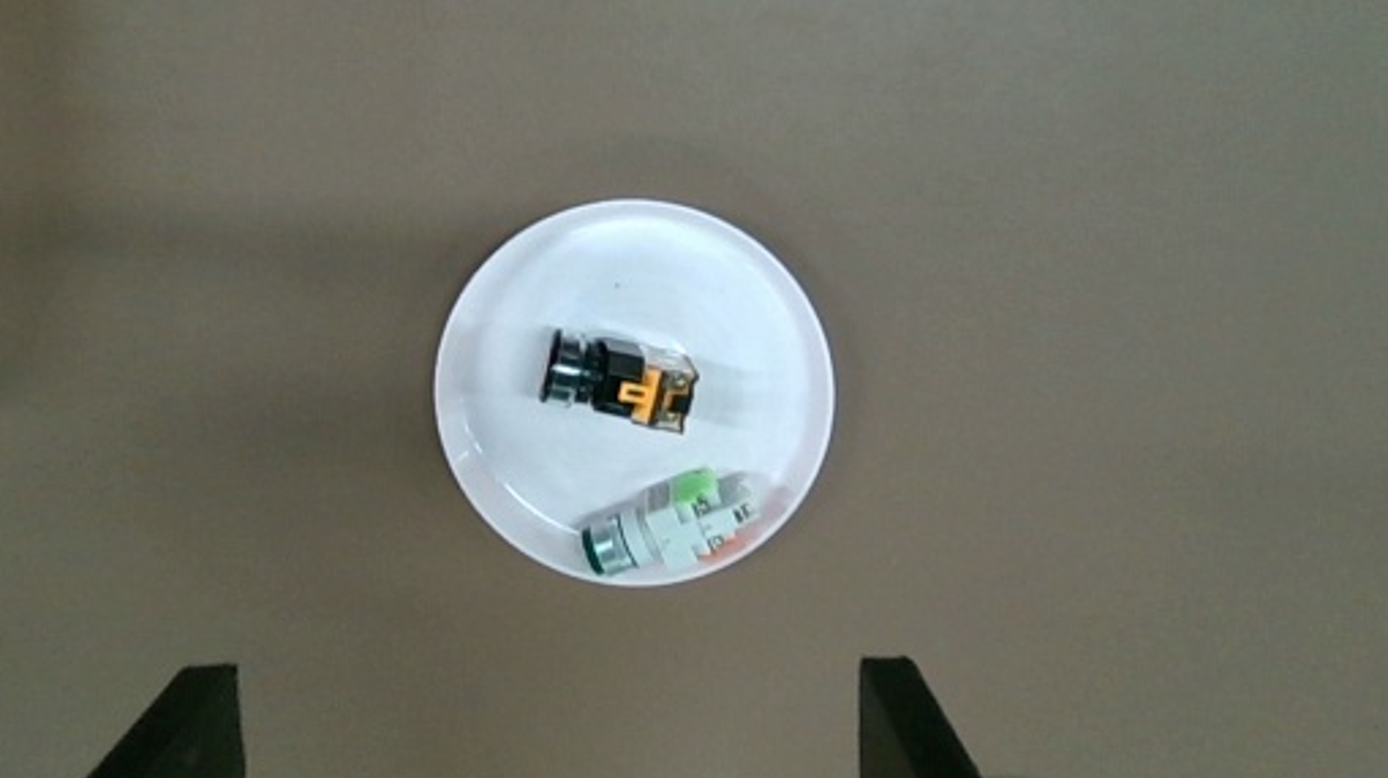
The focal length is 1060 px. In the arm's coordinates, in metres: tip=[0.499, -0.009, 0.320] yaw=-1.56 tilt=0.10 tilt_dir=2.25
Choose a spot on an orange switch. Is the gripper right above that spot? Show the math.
Orange switch: at (621, 376)
Going straight down, the gripper lands at: (643, 300)
Offset right in the image ~ -0.008 m
Offset up in the image ~ -0.028 m
Image right, in the arm's axes = (cos(yaw), sin(yaw)) = (cos(-1.56), sin(-1.56)) = (0.011, -1.000)
Image up, in the arm's axes = (-sin(yaw), cos(yaw)) = (1.000, 0.011)
Move = offset right * image right + offset up * image up = -0.008 * (0.011, -1.000) + (-0.028) * (1.000, 0.011) = (-0.028, 0.008) m
Target = tip + move = (0.499, -0.009) + (-0.028, 0.008) = (0.471, -0.001) m
Length of the move = sqrt((-0.028)**2 + 0.008**2) = 0.029 m
Lined up (within 0.02 m)? 0.029 >= 0.02, so no
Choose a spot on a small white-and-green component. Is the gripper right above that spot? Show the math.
Small white-and-green component: at (668, 526)
Going straight down, the gripper lands at: (643, 300)
Offset right in the image ~ 0.012 m
Offset up in the image ~ -0.098 m
Image right, in the arm's axes = (cos(yaw), sin(yaw)) = (cos(-1.56), sin(-1.56)) = (0.011, -1.000)
Image up, in the arm's axes = (-sin(yaw), cos(yaw)) = (1.000, 0.011)
Move = offset right * image right + offset up * image up = 0.012 * (0.011, -1.000) + (-0.098) * (1.000, 0.011) = (-0.098, -0.013) m
Target = tip + move = (0.499, -0.009) + (-0.098, -0.013) = (0.401, -0.022) m
Length of the move = sqrt((-0.098)**2 + (-0.013)**2) = 0.099 m
Lined up (within 0.02 m)? 0.099 >= 0.02, so no
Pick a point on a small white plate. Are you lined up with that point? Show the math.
Small white plate: at (752, 341)
Going straight down, the gripper lands at: (643, 300)
Offset right in the image ~ 0.051 m
Offset up in the image ~ -0.019 m
Image right, in the arm's axes = (cos(yaw), sin(yaw)) = (cos(-1.56), sin(-1.56)) = (0.011, -1.000)
Image up, in the arm's axes = (-sin(yaw), cos(yaw)) = (1.000, 0.011)
Move = offset right * image right + offset up * image up = 0.051 * (0.011, -1.000) + (-0.019) * (1.000, 0.011) = (-0.018, -0.051) m
Target = tip + move = (0.499, -0.009) + (-0.018, -0.051) = (0.481, -0.060) m
Length of the move = sqrt((-0.018)**2 + (-0.051)**2) = 0.054 m
Lined up (within 0.02 m)? 0.054 >= 0.02, so no
